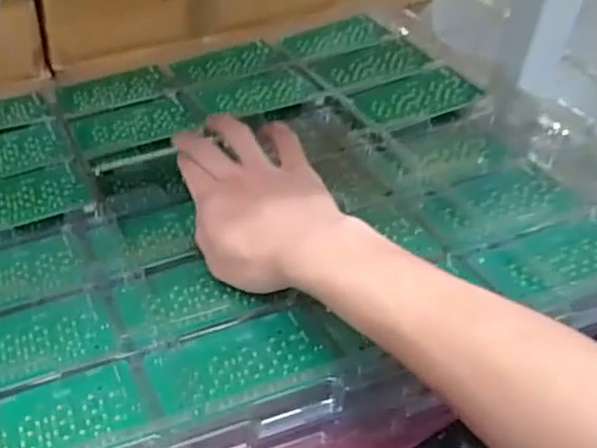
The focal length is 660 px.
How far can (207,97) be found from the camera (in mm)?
621

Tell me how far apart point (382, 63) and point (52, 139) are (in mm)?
317

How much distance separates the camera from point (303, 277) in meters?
0.38

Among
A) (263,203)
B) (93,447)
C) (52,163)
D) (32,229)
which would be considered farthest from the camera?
(52,163)

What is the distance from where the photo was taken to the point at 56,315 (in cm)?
41.2

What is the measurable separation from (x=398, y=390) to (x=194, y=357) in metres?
0.12

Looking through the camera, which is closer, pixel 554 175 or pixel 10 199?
pixel 10 199

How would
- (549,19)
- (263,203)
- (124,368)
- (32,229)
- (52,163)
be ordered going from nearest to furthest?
(124,368)
(263,203)
(32,229)
(52,163)
(549,19)

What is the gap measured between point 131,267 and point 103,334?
0.213 ft

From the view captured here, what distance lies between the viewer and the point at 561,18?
68.0cm

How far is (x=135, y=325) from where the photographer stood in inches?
16.17

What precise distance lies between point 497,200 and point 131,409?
0.32 m

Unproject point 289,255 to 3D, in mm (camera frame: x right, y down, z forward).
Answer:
(-7, 19, 388)

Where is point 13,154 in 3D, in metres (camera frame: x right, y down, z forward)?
(-0.239, -0.060, 0.534)

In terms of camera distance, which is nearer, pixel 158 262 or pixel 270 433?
pixel 270 433

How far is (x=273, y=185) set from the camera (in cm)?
44.4

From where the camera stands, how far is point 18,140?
0.55m

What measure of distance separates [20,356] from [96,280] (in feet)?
0.26

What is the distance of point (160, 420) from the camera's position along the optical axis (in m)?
0.36

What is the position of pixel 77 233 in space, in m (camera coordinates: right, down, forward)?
(-0.164, 0.006, 0.474)

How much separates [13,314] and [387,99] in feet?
1.23

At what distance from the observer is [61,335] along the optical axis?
1.308 feet

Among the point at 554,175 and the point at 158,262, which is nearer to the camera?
the point at 158,262
